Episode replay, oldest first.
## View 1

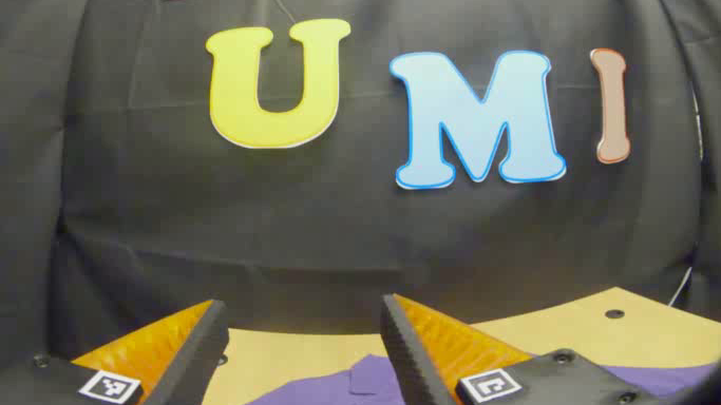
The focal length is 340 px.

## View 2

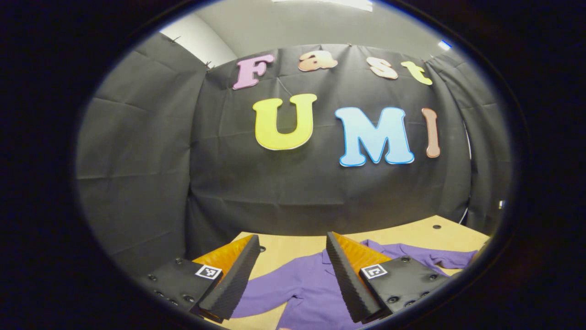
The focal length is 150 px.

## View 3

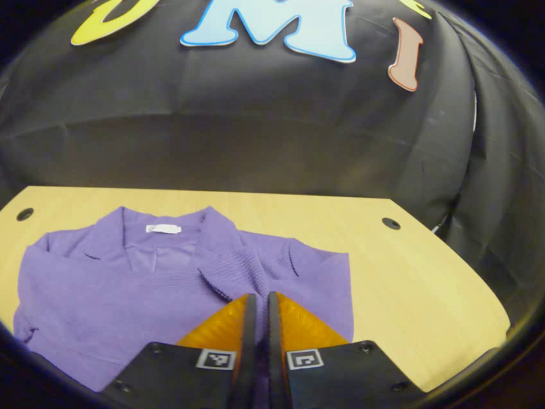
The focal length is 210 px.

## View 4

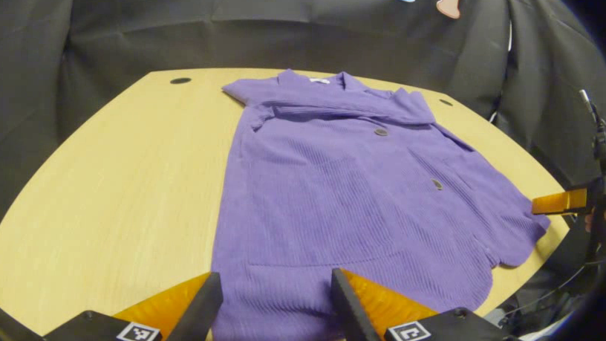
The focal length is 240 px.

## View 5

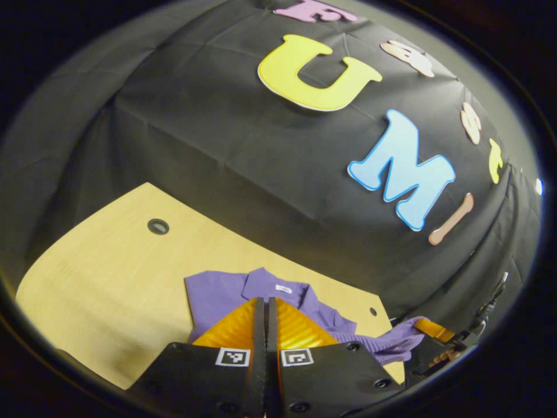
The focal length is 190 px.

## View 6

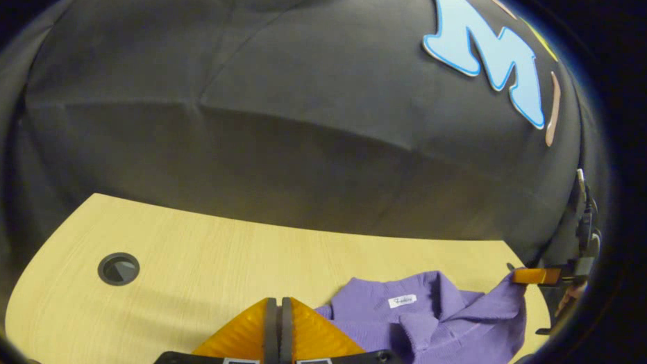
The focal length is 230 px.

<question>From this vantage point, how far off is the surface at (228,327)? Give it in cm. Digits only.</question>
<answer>8.6</answer>
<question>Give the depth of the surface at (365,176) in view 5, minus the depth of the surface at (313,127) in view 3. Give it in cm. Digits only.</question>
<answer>9.0</answer>
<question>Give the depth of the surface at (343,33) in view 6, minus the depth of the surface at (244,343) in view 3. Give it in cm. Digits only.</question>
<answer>16.7</answer>
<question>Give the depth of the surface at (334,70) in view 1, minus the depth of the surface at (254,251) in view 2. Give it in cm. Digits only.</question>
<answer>57.8</answer>
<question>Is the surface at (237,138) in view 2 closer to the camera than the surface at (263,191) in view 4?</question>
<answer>no</answer>
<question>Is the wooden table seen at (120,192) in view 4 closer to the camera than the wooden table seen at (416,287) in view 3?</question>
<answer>yes</answer>
